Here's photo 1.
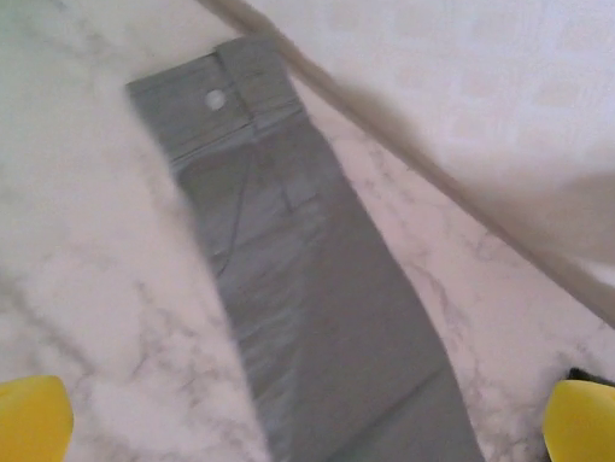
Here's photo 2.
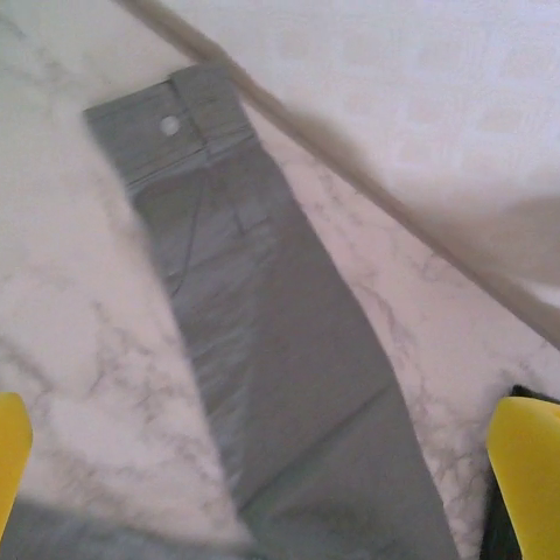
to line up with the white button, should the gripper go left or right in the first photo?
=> left
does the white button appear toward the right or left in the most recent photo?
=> left
